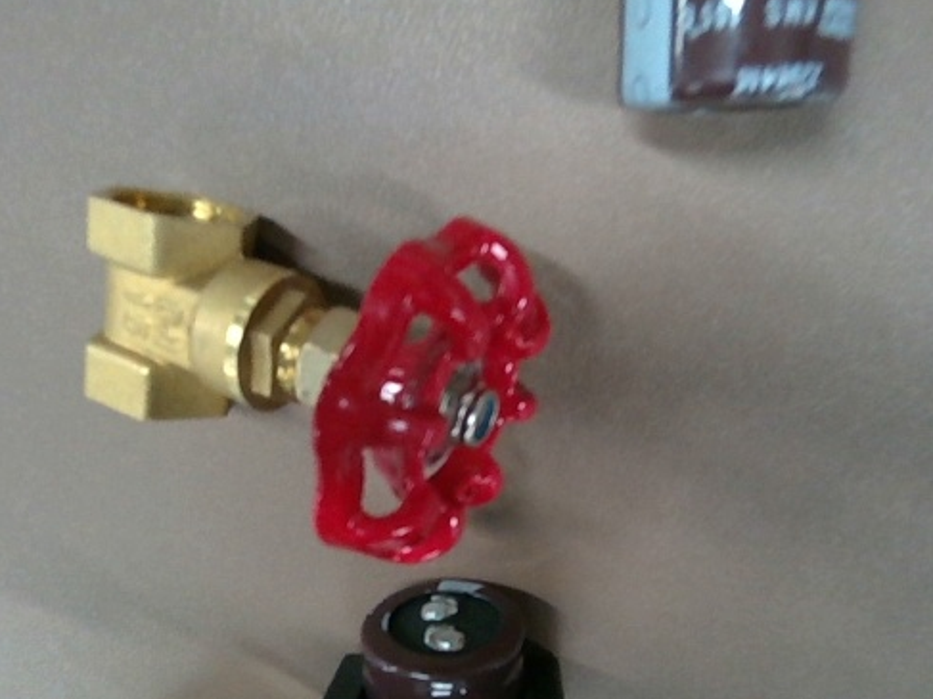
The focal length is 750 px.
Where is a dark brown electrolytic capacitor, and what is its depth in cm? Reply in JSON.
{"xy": [711, 43], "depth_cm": 8.7}
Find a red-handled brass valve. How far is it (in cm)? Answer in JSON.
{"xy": [414, 389], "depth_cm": 9.1}
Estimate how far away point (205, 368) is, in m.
0.115
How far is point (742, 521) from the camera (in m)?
0.138
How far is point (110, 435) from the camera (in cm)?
15.2
